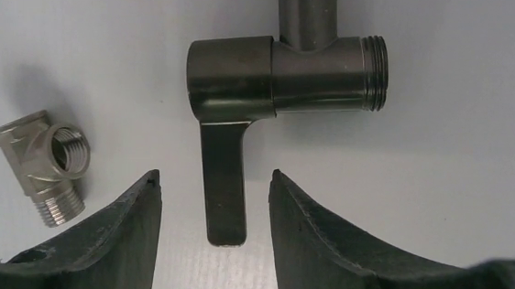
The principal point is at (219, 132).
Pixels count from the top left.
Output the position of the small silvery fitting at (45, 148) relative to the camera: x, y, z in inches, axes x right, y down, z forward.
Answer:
(-2.9, 0.3, 6.5)
